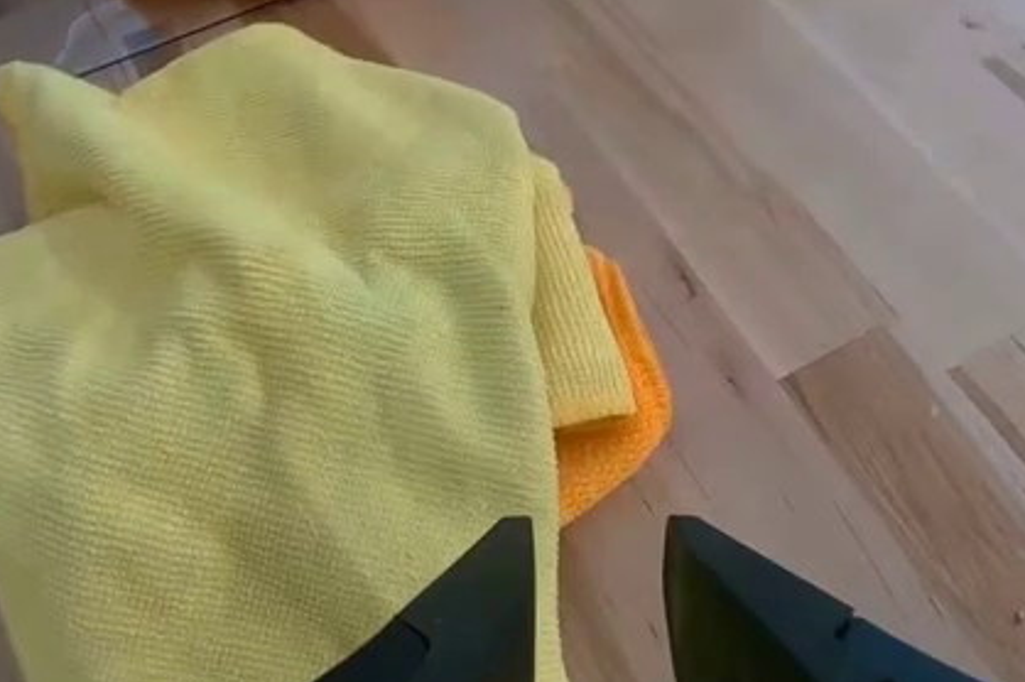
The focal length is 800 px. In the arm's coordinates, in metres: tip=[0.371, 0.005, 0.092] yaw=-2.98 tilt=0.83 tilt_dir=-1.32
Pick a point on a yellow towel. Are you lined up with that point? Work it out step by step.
Yellow towel: pixel (234, 396)
Spot straight below the gripper: (618, 673)
Offset right in the image ≈ -0.083 m
Offset up in the image ≈ 0.050 m
Image right, in the arm's axes = (cos(yaw), sin(yaw)) = (cos(-2.98), sin(-2.98)) = (-0.987, -0.161)
Image up, in the arm's axes = (-sin(yaw), cos(yaw)) = (0.161, -0.987)
Move = offset right × image right + offset up × image up = -0.083 × (-0.987, -0.161) + 0.050 × (0.161, -0.987) = (0.090, -0.036) m
Target = tip + move = (0.371, 0.005) + (0.090, -0.036) = (0.461, -0.031) m
Distance to move = √(0.090² + (-0.036)²) = 0.097 m
Lined up (within 0.02 m)? 0.097 ≥ 0.02, so no
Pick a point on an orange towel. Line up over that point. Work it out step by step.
Orange towel: pixel (604, 447)
Spot straight below the gripper: (618, 673)
Offset right in the image ≈ -0.002 m
Offset up in the image ≈ 0.053 m
Image right, in the arm's axes = (cos(yaw), sin(yaw)) = (cos(-2.98), sin(-2.98)) = (-0.987, -0.161)
Image up, in the arm's axes = (-sin(yaw), cos(yaw)) = (0.161, -0.987)
Move = offset right × image right + offset up × image up = -0.002 × (-0.987, -0.161) + 0.053 × (0.161, -0.987) = (0.011, -0.052) m
Target = tip + move = (0.371, 0.005) + (0.011, -0.052) = (0.382, -0.047) m
Distance to move = √(0.011² + (-0.052)²) = 0.053 m
Lined up already (within 0.02 m)? 0.053 ≥ 0.02, so no
